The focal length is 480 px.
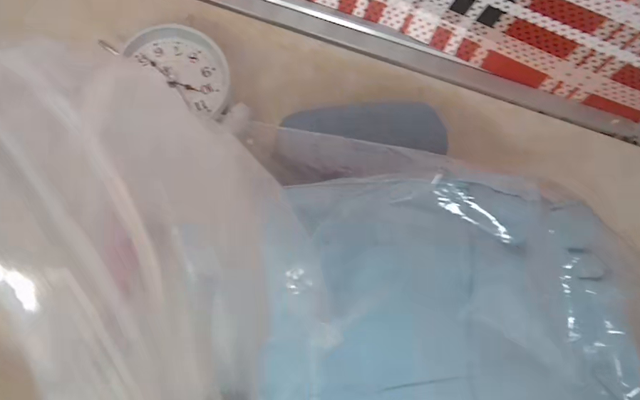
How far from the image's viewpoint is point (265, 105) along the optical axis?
0.478m

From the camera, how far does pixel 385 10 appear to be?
546mm

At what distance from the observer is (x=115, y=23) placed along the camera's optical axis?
453 mm

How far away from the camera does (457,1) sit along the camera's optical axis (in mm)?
526

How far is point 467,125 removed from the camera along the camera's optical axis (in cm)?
55.1

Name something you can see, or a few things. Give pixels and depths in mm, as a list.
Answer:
- white alarm clock (178, 69): 406 mm

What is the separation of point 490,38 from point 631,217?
219 millimetres

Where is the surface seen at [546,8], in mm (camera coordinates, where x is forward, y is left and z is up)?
(521, -212, 176)

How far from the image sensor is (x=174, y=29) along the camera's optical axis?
0.412 m

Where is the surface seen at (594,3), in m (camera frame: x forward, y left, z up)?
(0.508, -0.246, 0.174)

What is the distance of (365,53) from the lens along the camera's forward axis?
1.817 feet

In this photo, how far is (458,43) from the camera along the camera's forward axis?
1.876 feet
